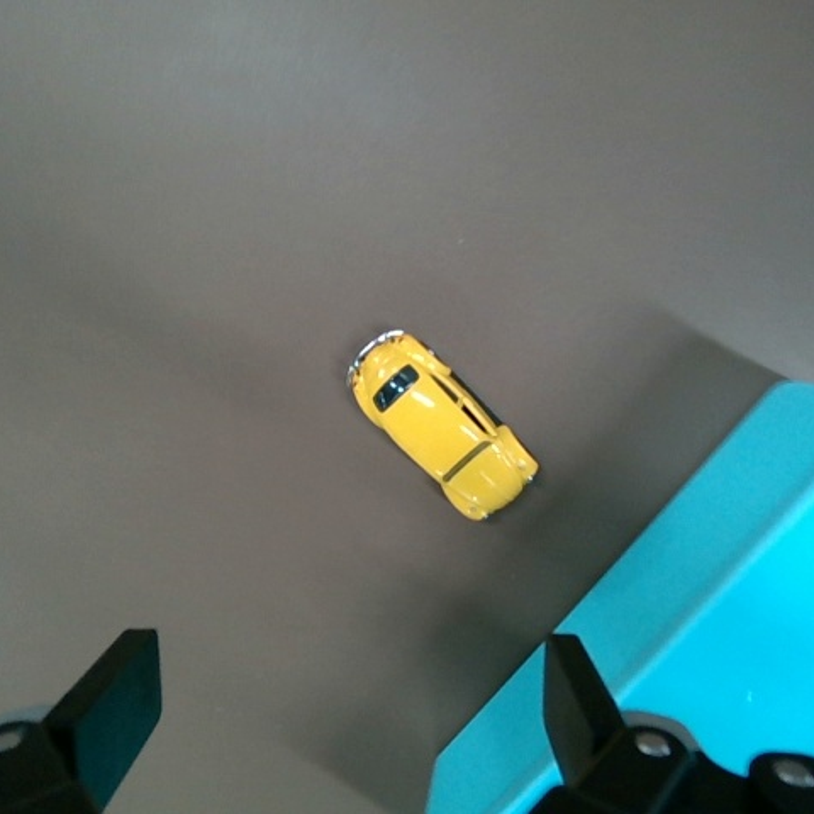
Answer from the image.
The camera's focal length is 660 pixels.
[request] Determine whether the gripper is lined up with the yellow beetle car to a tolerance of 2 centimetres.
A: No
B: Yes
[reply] A: No
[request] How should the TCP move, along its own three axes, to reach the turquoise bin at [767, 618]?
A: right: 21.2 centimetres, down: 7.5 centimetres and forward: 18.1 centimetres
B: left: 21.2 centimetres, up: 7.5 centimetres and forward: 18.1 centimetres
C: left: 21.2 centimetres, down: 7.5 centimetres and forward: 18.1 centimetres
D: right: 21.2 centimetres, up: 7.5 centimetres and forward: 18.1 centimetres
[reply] A: right: 21.2 centimetres, down: 7.5 centimetres and forward: 18.1 centimetres
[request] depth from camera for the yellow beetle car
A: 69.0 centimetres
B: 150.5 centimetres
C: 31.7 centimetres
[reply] C: 31.7 centimetres
